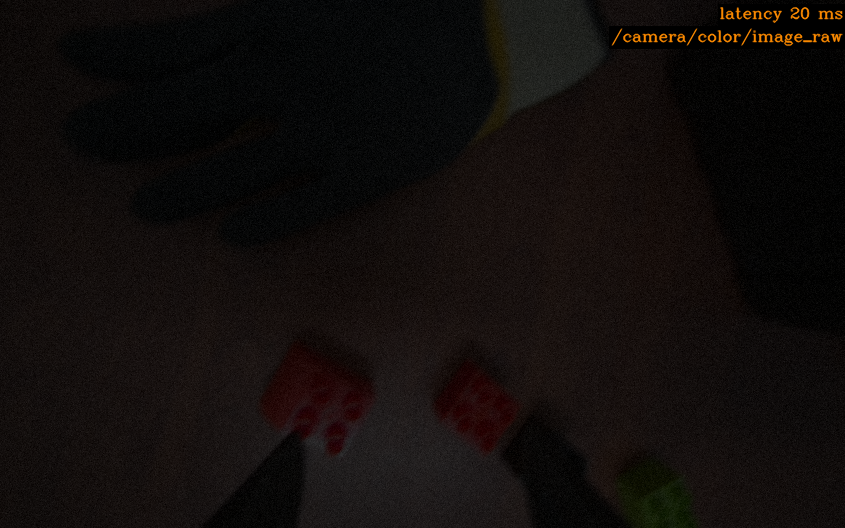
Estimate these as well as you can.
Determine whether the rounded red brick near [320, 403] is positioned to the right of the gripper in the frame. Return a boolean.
false
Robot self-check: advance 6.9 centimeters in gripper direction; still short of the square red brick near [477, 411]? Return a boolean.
false
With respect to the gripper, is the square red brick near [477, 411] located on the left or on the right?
right
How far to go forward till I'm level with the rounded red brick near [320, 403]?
about 3.2 centimeters
